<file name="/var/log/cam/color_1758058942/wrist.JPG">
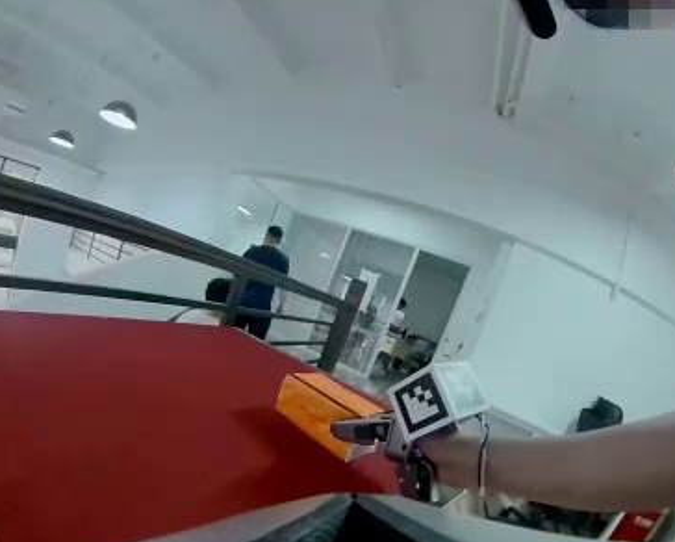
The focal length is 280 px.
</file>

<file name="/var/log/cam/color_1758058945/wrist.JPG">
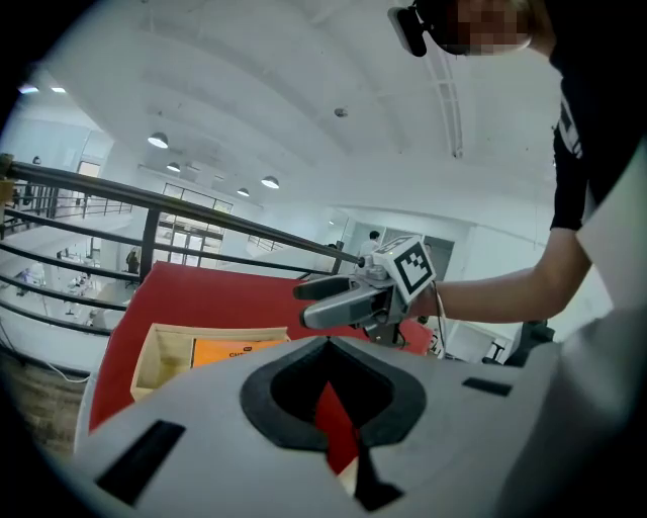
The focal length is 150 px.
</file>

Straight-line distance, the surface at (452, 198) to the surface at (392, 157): 1.64 m.
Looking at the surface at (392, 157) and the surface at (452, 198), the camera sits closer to the surface at (452, 198).
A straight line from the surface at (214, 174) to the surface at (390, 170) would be 6.29 m long.
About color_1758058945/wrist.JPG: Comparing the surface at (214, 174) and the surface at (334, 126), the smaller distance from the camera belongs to the surface at (334, 126).
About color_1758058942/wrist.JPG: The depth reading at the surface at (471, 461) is 0.21 m.
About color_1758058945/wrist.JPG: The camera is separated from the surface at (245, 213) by 6.35 m.
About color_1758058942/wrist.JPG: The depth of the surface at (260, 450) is 0.34 m.
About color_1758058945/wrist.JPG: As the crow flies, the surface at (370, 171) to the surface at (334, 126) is 1.33 m.
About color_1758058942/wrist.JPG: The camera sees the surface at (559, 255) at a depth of 2.14 m.
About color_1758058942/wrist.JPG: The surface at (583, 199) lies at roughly 2.17 m from the camera.
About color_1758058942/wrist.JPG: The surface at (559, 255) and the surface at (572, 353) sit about 0.88 m from each other.
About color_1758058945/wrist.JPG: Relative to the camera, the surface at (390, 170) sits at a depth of 2.89 m.
